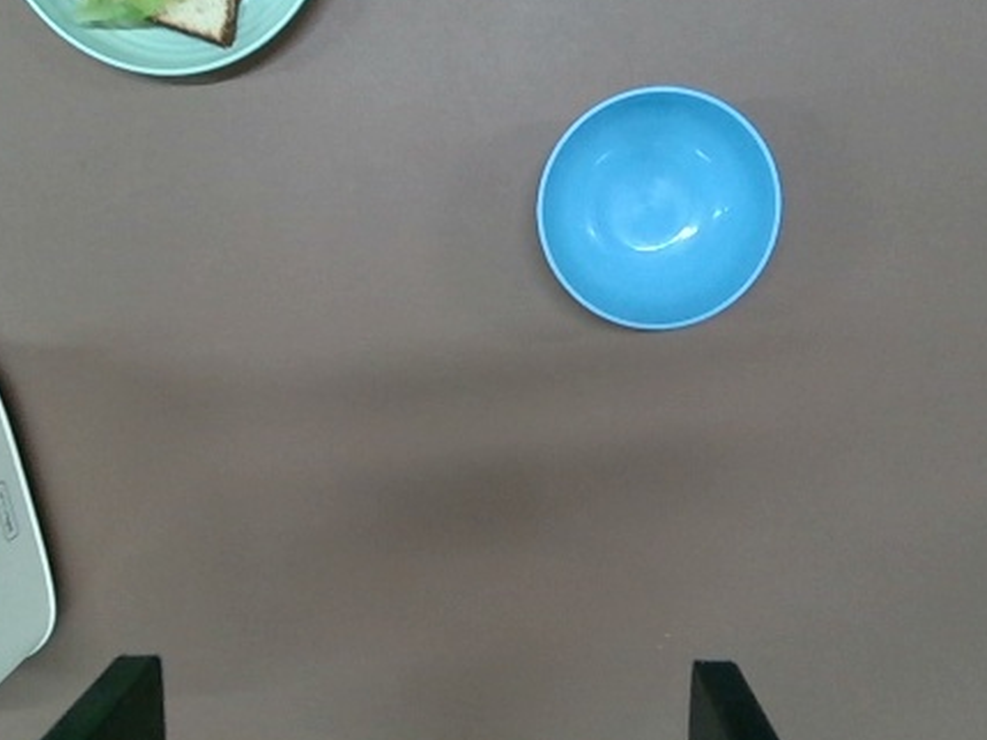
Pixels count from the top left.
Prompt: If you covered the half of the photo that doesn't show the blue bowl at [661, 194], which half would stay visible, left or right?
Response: right

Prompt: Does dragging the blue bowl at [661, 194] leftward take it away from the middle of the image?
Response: no

